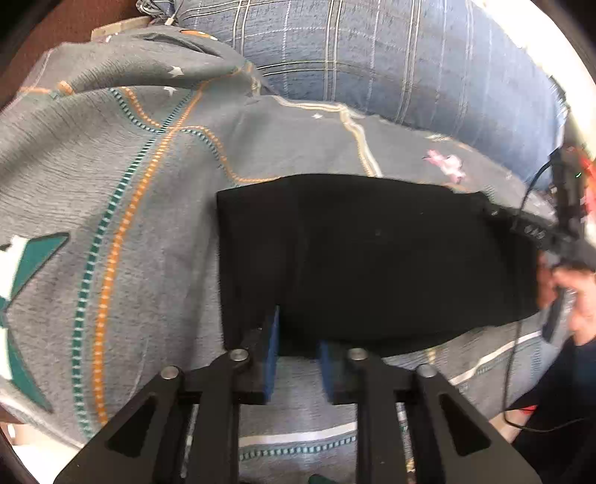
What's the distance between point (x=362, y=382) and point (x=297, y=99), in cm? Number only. 43.2
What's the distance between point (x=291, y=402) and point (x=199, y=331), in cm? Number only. 7.0
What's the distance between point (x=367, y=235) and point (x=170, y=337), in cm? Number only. 13.3
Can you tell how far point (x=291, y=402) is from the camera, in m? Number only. 0.115
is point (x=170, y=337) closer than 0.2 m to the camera Yes
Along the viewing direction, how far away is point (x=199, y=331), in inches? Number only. 4.8
